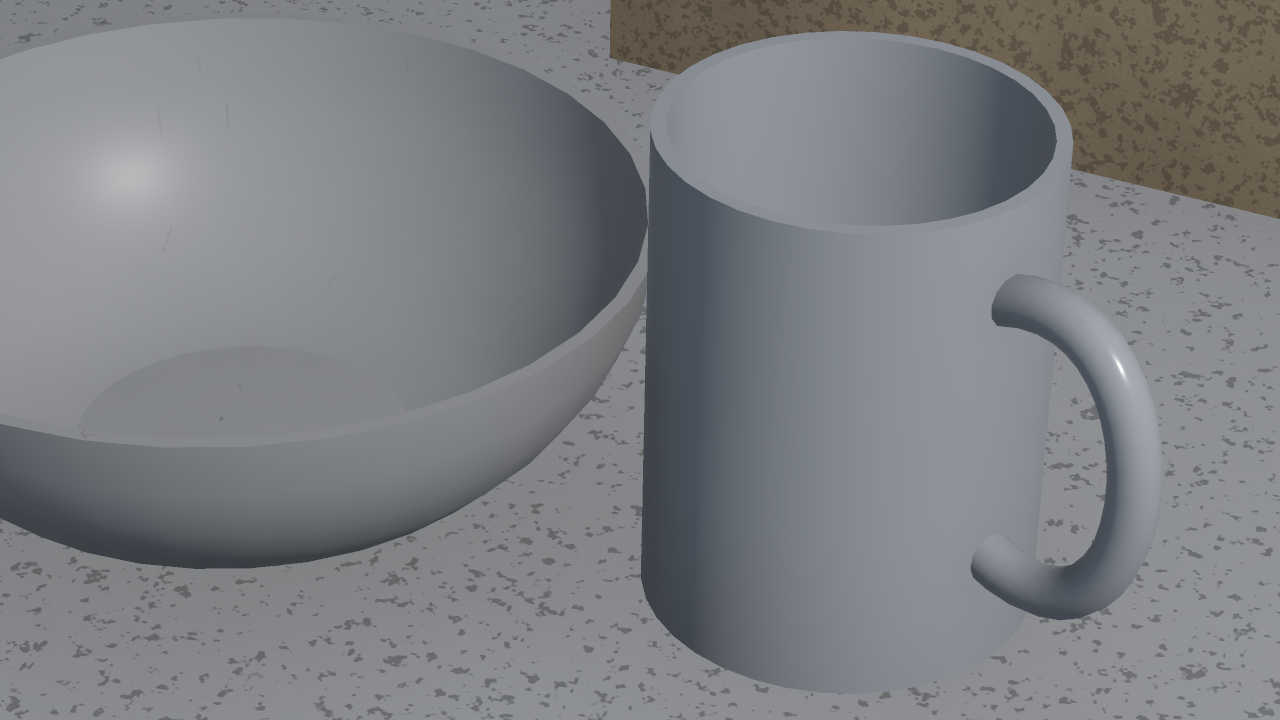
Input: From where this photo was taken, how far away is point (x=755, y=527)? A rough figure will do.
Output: Approximately 67 centimeters.
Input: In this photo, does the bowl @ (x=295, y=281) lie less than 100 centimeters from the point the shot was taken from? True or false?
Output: True
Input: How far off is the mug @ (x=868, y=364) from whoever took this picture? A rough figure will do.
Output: Approximately 65 centimeters.
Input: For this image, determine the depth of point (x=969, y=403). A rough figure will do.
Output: Somewhere near 66 centimeters.
